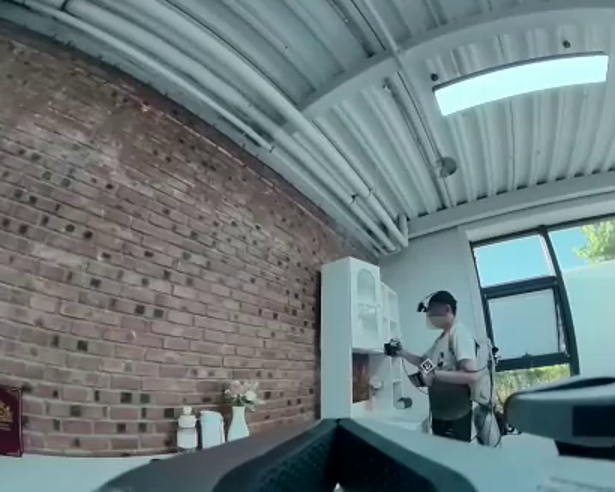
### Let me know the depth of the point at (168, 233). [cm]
About 100.5 cm

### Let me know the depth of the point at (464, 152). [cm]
About 178.5 cm

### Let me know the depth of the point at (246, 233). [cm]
About 137.0 cm

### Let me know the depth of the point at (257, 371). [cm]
About 107.1 cm

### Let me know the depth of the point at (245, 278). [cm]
About 124.9 cm

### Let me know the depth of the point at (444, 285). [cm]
About 216.4 cm

